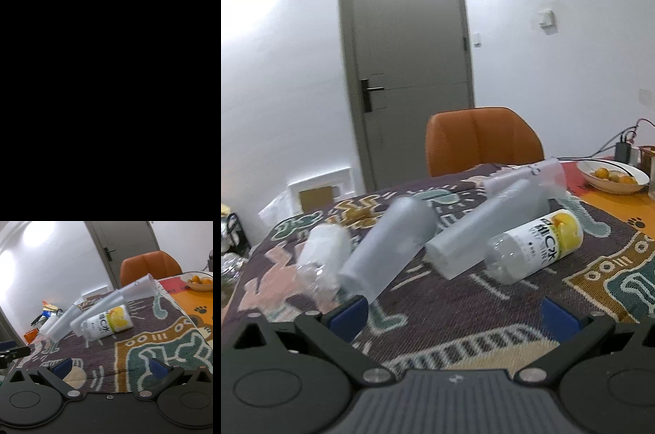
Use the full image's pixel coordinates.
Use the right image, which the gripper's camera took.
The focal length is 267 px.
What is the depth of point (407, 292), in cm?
32.3
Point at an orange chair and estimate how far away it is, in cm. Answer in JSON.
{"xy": [482, 141], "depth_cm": 95.4}
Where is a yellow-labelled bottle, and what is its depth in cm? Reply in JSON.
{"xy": [536, 251], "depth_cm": 29.8}
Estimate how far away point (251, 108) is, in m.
1.188
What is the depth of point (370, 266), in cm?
30.0
